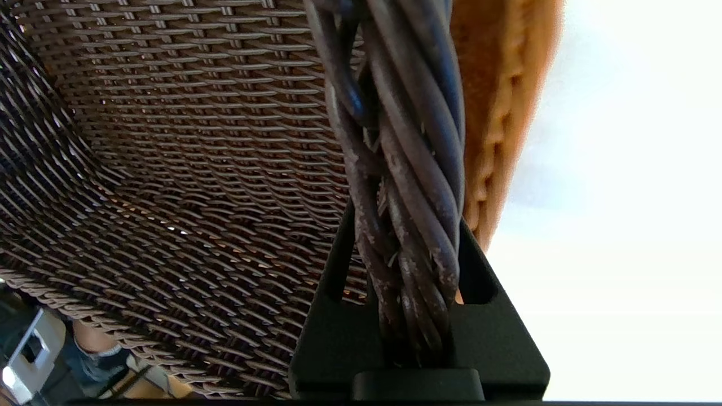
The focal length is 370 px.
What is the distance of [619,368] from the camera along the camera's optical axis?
339 millimetres

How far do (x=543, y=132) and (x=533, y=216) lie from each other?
0.241 feet

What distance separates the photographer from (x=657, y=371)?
0.326 m

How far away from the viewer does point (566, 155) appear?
0.278m

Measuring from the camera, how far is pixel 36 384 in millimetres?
454

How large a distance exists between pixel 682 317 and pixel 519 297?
123mm

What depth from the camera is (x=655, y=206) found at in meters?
0.269

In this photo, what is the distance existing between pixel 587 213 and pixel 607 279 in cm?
6.5

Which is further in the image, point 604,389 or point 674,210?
point 604,389

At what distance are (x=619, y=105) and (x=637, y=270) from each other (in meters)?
0.139

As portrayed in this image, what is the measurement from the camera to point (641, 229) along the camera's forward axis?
0.280 m

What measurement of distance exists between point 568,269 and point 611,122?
0.426 ft

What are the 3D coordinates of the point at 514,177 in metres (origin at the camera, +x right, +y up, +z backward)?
(0.127, 0.023, -0.302)

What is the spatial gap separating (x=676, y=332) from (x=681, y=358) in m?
0.029

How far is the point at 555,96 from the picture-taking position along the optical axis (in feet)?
0.866

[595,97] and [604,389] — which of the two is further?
[604,389]

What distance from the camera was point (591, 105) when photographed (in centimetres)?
25.8

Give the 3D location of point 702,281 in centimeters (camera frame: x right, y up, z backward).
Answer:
(26.3, -5.9, -27.9)

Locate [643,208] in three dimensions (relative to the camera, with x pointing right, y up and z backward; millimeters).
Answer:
(213, -3, -273)

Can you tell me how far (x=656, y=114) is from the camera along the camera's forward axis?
24.5cm

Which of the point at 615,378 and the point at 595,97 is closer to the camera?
the point at 595,97
